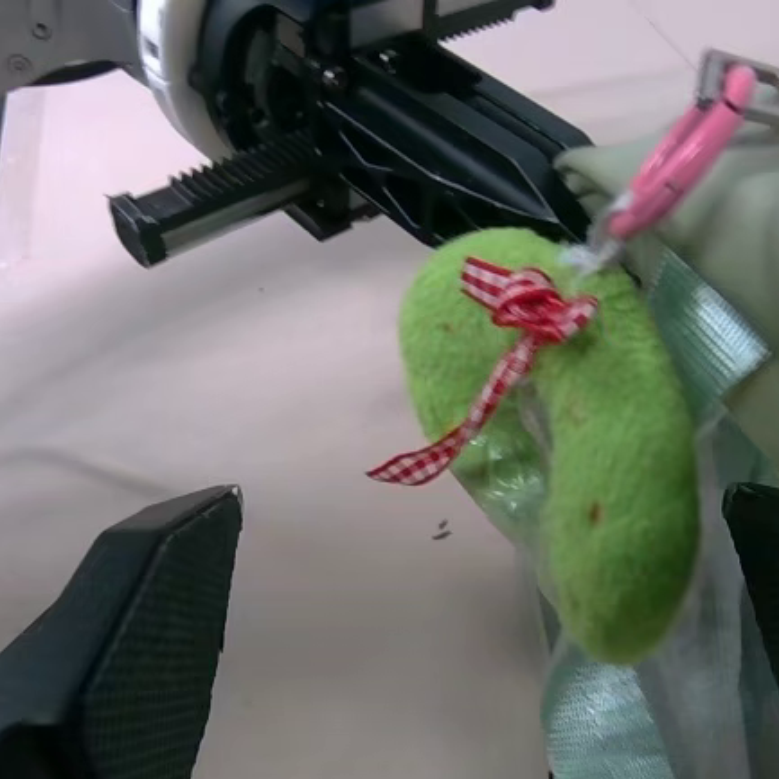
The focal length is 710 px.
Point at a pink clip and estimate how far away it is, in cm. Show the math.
Pixel: (695, 143)
Edges: (617, 238), (752, 73)
Apparent size = sqrt((752 - 617)^2 + (238 - 73)^2) = 213 px
Actual size ≈ 2.6 cm
Depth = focal length * actual size / apparent size = 710 * 2.6 / 213 = 8.7 cm
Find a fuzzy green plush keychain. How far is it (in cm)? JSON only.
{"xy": [499, 310], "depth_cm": 9.5}
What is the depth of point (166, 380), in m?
0.296
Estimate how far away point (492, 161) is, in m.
0.117
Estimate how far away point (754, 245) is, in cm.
9.1
